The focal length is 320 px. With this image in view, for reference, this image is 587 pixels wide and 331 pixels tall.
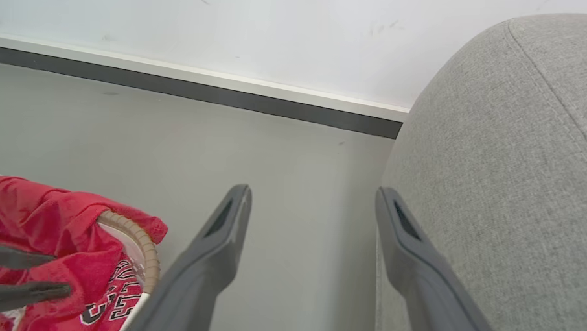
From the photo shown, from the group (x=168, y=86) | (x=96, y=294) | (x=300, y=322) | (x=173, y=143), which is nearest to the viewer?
(x=96, y=294)

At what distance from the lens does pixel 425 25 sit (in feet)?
1.553

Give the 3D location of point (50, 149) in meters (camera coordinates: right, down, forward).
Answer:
(-0.397, -0.026, 0.529)

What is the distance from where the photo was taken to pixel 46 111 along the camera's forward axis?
588mm

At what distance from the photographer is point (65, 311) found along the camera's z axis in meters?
0.239

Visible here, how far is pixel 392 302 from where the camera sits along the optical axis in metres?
0.234

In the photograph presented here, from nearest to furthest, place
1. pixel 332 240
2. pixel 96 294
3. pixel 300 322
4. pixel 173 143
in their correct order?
1. pixel 96 294
2. pixel 300 322
3. pixel 332 240
4. pixel 173 143

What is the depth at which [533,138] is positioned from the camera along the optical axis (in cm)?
15.1

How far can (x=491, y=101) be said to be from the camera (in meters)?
0.189

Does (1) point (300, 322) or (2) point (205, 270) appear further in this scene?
(1) point (300, 322)

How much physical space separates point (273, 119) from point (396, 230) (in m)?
0.566

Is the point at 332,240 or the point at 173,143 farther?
the point at 173,143

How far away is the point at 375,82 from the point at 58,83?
621 mm

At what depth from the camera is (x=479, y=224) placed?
0.501 feet

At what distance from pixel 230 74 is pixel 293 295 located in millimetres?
415

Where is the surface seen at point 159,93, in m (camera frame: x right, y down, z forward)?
(-0.273, -0.145, 0.658)

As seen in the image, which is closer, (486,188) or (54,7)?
(486,188)

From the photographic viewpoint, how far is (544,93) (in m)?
0.163

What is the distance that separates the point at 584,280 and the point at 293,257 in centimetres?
36.4

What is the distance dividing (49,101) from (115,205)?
0.454 m

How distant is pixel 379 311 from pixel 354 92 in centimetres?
41.1

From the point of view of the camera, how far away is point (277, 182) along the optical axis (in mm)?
528

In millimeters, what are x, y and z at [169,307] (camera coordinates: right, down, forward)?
(-26, 30, 66)
